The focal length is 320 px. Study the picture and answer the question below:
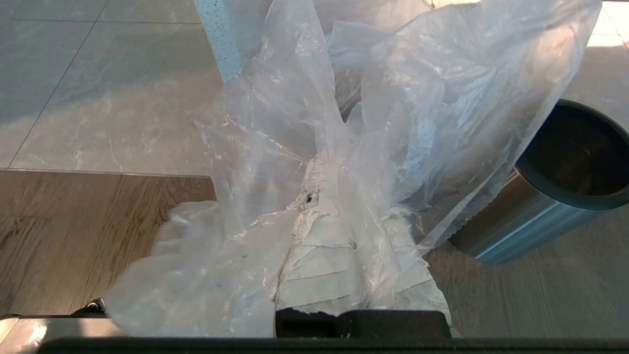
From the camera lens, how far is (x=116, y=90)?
39.49 inches

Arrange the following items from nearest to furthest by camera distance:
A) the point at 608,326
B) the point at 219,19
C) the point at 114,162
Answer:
the point at 219,19
the point at 608,326
the point at 114,162

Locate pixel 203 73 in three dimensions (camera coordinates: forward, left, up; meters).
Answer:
(1.035, 0.367, 0.344)

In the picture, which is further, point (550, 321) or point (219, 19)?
point (550, 321)

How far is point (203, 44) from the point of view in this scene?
3.625 feet

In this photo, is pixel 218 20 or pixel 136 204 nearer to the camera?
pixel 218 20

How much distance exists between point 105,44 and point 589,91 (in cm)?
165.6

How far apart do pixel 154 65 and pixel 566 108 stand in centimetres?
113.4

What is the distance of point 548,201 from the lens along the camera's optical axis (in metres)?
0.522

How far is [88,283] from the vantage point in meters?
0.719

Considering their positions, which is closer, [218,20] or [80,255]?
[218,20]

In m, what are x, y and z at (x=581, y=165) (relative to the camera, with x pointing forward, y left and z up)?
(0.584, -0.496, 0.023)

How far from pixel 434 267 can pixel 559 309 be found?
0.305 meters

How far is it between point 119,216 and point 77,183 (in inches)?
6.67

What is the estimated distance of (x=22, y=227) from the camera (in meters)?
0.781

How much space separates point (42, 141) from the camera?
35.69 inches

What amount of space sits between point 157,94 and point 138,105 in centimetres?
6.4

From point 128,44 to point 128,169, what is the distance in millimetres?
540

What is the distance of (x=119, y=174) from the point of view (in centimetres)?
84.8

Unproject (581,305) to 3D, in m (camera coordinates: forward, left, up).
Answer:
(0.713, -0.606, -0.290)

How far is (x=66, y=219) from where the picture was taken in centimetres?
78.9

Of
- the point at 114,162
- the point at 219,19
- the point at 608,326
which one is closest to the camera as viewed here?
the point at 219,19

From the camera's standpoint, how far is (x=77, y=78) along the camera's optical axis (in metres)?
1.031
